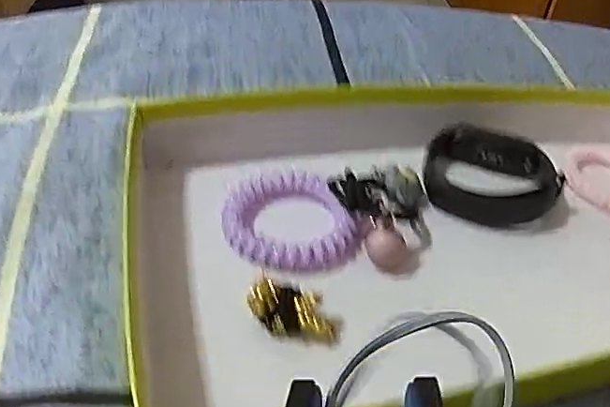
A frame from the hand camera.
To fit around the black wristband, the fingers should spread 2.5 in.
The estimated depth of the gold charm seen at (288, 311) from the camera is 7.5 in.
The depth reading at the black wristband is 10.7 in.
